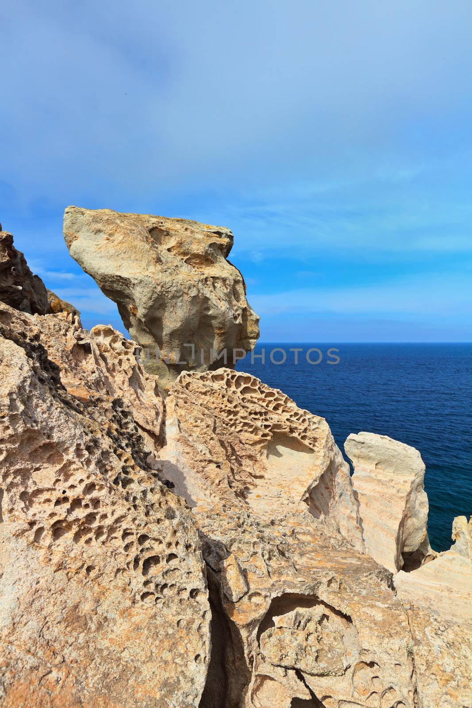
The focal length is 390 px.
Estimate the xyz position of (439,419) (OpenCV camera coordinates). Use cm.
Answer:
(2113, 682, 4084)

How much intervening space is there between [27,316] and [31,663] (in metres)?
5.18

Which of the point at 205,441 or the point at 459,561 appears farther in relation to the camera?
the point at 459,561

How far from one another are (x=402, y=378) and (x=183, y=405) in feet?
242

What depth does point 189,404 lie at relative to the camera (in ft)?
27.7

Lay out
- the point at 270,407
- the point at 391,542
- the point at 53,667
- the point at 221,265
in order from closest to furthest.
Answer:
1. the point at 53,667
2. the point at 270,407
3. the point at 391,542
4. the point at 221,265

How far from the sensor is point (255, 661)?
390 centimetres

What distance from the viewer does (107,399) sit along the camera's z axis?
5453mm

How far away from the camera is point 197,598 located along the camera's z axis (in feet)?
11.7

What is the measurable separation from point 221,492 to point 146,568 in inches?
131

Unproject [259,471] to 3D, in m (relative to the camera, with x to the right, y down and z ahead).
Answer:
(0.51, 2.54, 8.52)

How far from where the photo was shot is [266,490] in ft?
25.8

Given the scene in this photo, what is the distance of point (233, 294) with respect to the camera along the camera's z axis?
541 inches

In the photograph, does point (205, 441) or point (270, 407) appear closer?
point (205, 441)

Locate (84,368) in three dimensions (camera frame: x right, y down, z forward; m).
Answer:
(-2.61, 0.26, 6.78)

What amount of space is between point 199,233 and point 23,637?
481 inches

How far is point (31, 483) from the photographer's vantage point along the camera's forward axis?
3.56m

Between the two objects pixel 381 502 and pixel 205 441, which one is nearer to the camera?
pixel 205 441

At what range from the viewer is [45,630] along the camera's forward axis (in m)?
3.05

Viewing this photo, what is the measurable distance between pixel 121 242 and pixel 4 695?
35.8ft

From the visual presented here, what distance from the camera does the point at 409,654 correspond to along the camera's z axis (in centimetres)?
386

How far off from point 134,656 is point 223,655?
1345 mm

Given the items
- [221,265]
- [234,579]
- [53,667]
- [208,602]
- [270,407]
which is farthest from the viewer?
[221,265]
